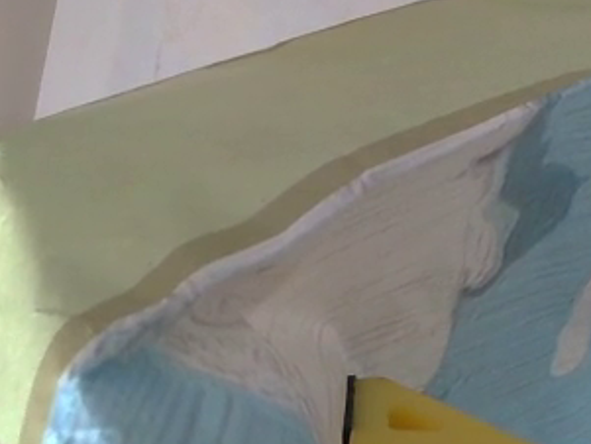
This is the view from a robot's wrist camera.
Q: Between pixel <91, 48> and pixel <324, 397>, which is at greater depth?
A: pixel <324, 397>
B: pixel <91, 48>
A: B: pixel <91, 48>
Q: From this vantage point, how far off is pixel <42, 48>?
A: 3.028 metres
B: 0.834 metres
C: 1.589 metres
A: B: 0.834 metres
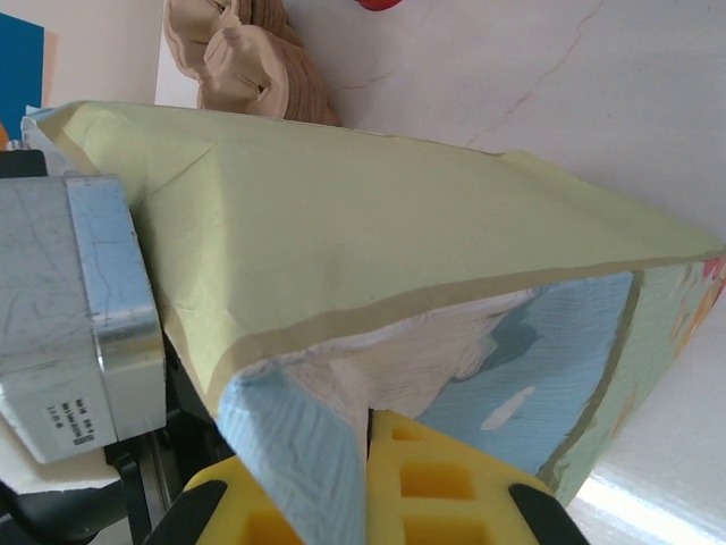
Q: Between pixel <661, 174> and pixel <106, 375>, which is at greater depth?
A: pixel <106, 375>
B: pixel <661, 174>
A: B: pixel <661, 174>
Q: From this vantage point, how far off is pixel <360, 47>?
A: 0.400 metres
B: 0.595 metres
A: A: 0.400 metres
